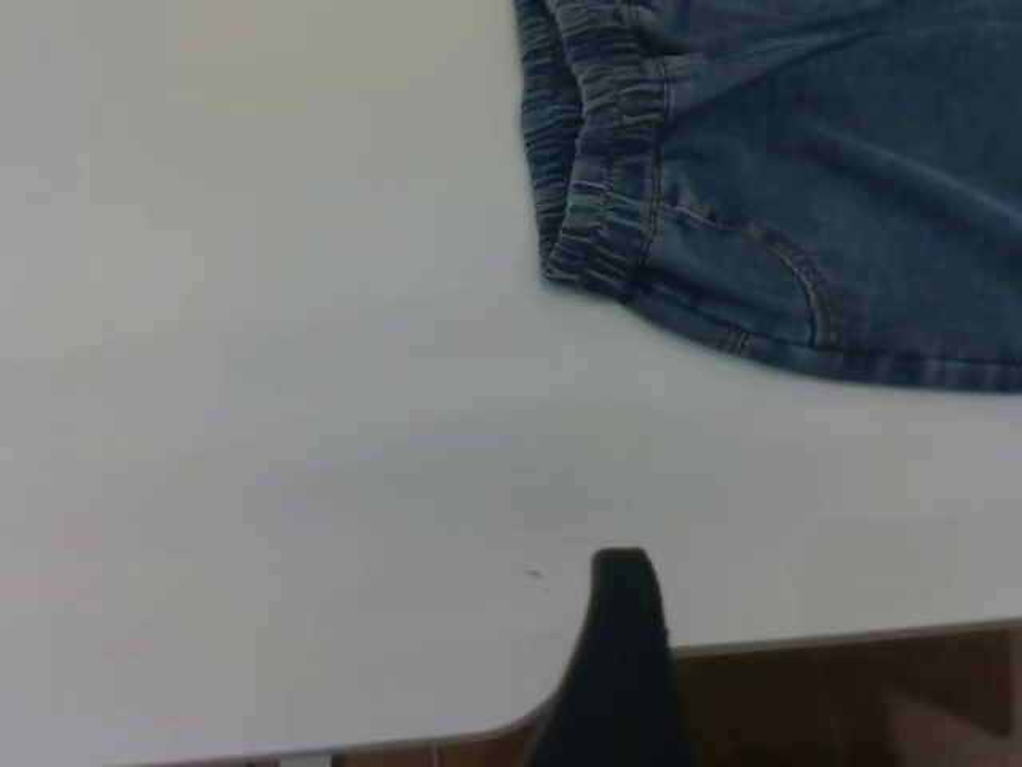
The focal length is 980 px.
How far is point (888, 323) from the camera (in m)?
0.431
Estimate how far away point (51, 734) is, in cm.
36.8
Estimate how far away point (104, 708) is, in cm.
37.2
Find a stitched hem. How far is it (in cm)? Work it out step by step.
Pixel: (594, 95)
Edges: (527, 151), (656, 144)
Span in pixels = √((656 − 527)² + (151 − 144)²) = 129 px
Actual span ≈ 6.1 cm
Depth = focal length × actual span ÷ span in pixels = 980 × 6.1 ÷ 129 = 46.3 cm
